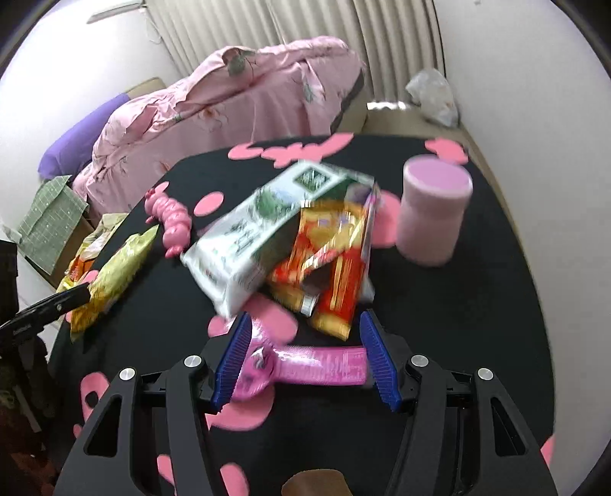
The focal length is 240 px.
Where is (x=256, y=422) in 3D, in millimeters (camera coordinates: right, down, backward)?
(-30, 100, -114)

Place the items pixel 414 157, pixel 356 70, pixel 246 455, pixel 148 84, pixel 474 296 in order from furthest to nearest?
pixel 148 84
pixel 356 70
pixel 414 157
pixel 474 296
pixel 246 455

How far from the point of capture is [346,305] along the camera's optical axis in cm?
12.9

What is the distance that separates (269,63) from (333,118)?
280 millimetres

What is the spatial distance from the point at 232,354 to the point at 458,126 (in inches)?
72.74

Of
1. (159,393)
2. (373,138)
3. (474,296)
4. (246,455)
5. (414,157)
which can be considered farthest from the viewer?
(373,138)

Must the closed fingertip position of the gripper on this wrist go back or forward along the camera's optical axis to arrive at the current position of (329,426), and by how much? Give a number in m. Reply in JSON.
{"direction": "back", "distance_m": 0.022}

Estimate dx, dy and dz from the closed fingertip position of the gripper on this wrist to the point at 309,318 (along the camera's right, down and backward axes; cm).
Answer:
(0.1, 0.6, -2.6)

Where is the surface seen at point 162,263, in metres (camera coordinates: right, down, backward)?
(-0.154, 0.008, -0.219)

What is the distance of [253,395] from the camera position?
0.116 m

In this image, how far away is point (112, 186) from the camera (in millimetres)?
867

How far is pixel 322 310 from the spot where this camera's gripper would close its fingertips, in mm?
12

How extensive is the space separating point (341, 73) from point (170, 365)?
3.749 feet

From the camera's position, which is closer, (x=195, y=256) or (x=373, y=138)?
(x=195, y=256)

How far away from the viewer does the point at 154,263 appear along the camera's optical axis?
0.223m

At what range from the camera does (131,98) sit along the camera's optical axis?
4.734ft

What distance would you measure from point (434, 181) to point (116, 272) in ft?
0.965

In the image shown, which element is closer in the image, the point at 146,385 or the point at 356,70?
the point at 146,385

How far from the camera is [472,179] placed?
0.223 metres

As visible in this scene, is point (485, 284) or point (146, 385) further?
point (485, 284)

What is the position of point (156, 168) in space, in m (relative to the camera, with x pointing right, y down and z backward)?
(-0.530, -0.313, -0.677)

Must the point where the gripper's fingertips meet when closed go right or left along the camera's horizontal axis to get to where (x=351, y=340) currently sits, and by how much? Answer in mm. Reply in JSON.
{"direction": "right", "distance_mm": 27}

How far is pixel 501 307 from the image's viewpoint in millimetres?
126

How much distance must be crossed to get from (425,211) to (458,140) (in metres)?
1.499

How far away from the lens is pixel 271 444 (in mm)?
104

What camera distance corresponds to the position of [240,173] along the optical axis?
310mm
